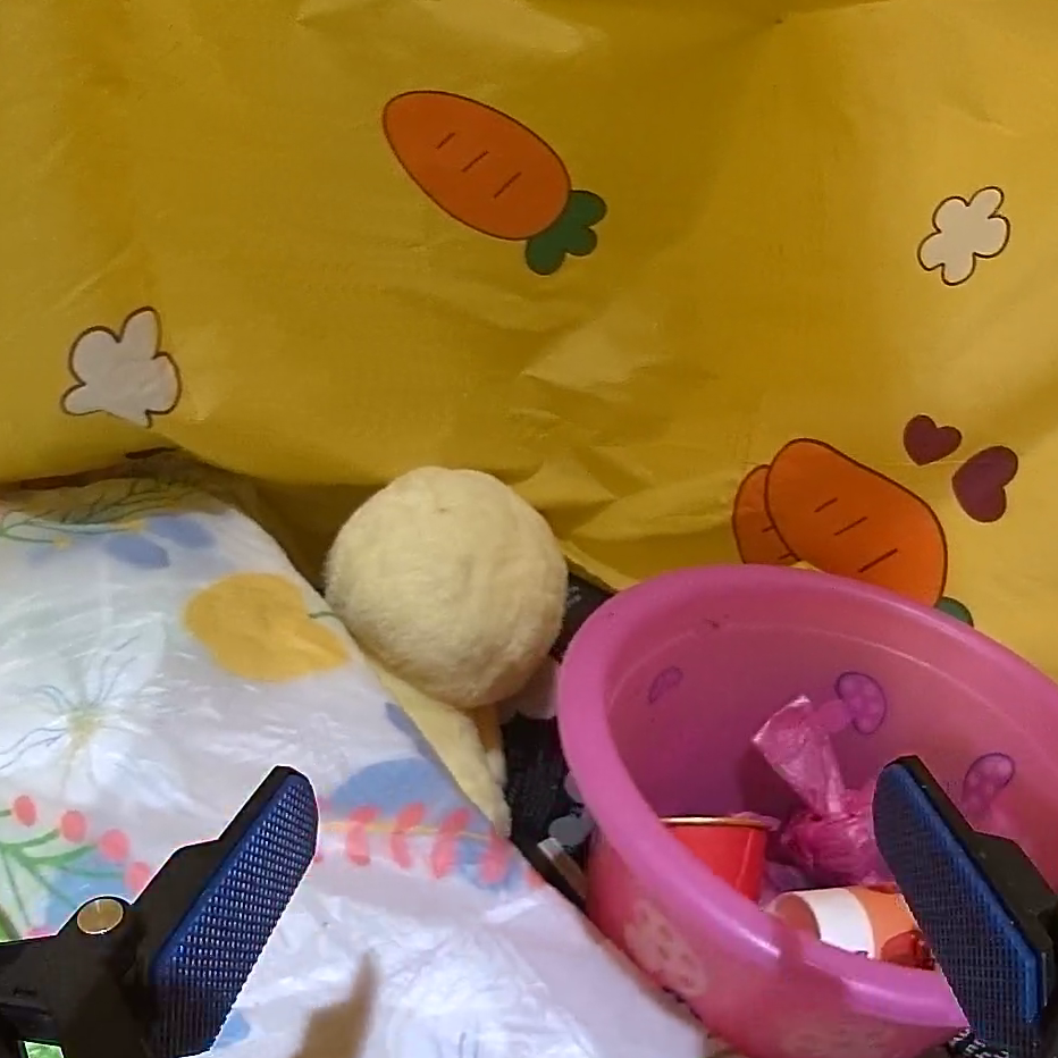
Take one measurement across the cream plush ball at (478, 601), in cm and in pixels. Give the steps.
True size ≈ 13.5 cm
Opposite edges: (357, 510), (547, 653)
Size in the image = sqrt((547 - 357)^2 + (653 - 510)^2) = 238 px
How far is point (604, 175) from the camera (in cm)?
40.7
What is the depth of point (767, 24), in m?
0.366
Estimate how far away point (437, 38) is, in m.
0.305
